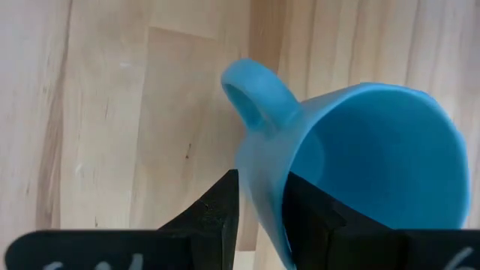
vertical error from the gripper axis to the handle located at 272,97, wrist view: up 0.035 metres
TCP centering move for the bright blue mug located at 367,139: right 0.061 metres; up 0.007 metres
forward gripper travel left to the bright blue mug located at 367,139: 0.029 metres
